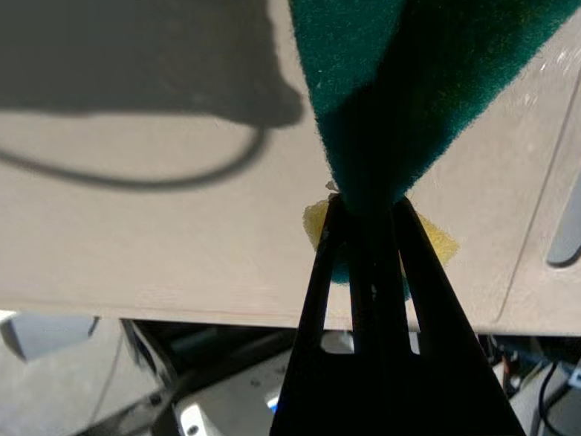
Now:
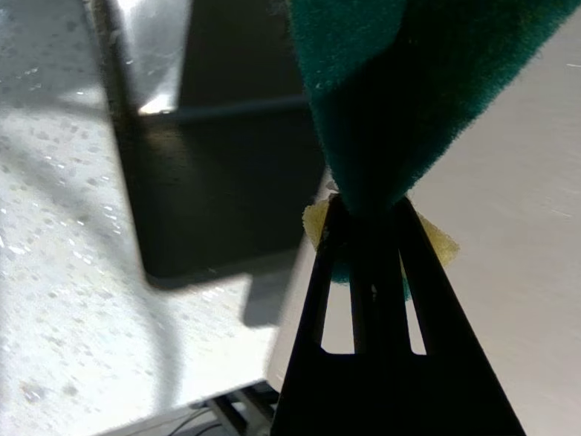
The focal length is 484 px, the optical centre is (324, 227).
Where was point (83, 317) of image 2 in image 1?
out of view
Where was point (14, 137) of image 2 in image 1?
out of view
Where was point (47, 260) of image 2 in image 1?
out of view
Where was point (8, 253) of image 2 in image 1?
out of view
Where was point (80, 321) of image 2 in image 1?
out of view
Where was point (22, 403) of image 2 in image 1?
out of view
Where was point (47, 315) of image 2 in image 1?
out of view
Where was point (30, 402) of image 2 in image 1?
out of view
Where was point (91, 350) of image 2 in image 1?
out of view
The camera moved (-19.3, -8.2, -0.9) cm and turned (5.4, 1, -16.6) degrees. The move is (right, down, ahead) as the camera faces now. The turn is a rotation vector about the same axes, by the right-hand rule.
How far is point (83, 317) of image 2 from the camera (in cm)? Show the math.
Same point in image 1: out of view, so can't triangulate
Depth by eye ≈ 25.1 cm
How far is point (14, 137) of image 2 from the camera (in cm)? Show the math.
Same point in image 1: out of view, so can't triangulate
Depth by eye ≈ 18.6 cm
